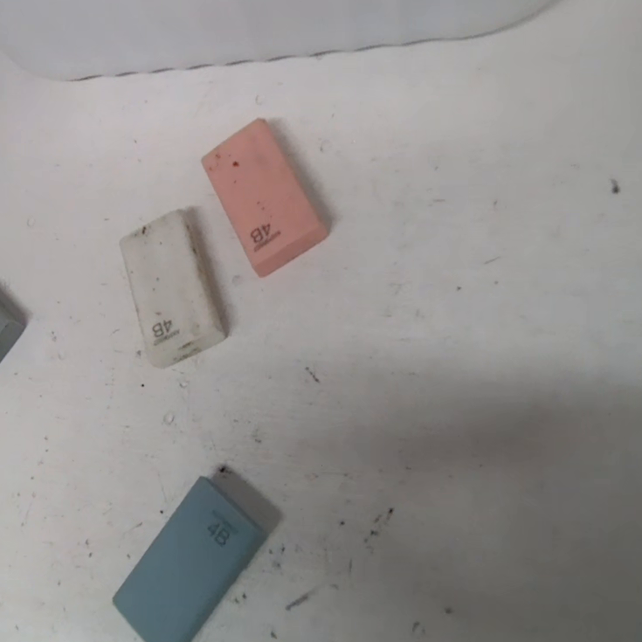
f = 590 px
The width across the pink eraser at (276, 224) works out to 2.4 centimetres.
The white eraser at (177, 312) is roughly 2.6 centimetres across.
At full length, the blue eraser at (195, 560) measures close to 4.5 centimetres.
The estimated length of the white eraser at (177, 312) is 4.6 centimetres.
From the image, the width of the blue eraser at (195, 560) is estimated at 2.6 centimetres.
